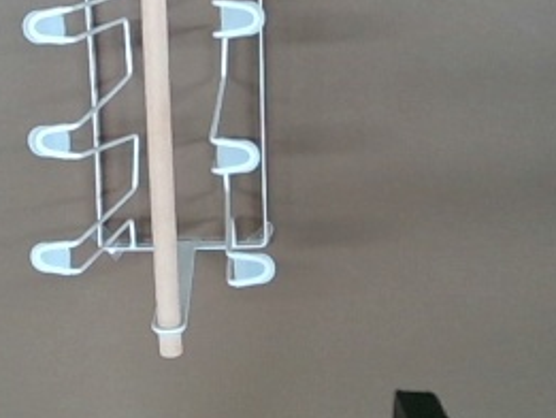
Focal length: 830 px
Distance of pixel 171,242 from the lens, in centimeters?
It's 47.3 centimeters away.
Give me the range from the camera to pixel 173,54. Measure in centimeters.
It's 61.3 centimeters away.
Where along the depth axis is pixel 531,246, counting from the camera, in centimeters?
I'd say 67.2 centimeters.
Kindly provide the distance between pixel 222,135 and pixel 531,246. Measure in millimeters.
I'd say 258 millimeters.
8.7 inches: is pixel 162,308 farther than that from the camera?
yes
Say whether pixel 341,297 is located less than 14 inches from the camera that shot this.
no
